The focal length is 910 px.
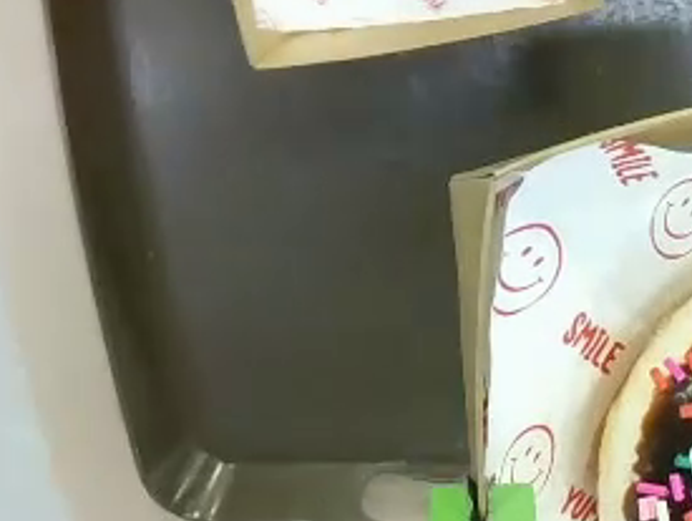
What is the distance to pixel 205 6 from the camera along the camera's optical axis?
36.9 centimetres

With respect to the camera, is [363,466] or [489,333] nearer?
[489,333]

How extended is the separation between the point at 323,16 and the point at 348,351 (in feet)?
0.475

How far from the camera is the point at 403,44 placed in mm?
324

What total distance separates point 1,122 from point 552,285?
0.337 metres

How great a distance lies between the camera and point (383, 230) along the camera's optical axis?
1.240ft

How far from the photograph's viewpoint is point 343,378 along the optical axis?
40.2 cm

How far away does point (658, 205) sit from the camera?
0.145 metres

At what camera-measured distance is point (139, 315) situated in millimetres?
408

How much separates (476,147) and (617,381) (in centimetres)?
21.7

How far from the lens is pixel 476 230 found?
0.443 ft

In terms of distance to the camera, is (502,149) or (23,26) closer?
(502,149)

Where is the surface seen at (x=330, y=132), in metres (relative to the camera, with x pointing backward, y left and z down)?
(-0.371, 0.007, -0.052)

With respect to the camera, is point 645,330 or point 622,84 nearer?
point 645,330

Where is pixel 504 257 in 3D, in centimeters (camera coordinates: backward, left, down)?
(-13.7, -2.4, 0.0)

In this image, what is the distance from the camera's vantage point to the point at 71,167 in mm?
374

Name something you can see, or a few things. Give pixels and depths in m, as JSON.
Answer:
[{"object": "dark tray", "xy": [139, 144], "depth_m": 0.393}]

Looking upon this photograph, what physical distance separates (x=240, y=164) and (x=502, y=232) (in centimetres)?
26.1
